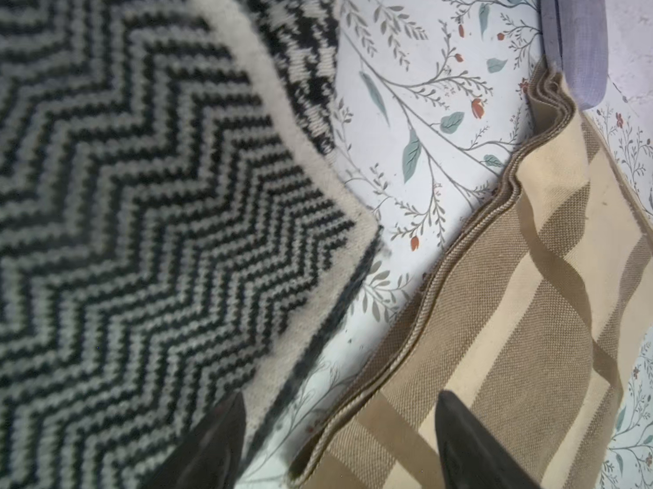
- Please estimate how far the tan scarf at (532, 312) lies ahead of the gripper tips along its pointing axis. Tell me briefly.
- 0.142 m from the fingertips.
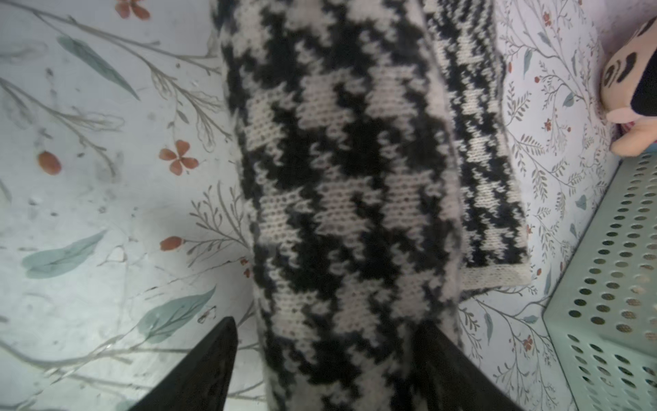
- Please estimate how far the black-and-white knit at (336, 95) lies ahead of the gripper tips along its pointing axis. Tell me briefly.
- 0.012 m from the fingertips.
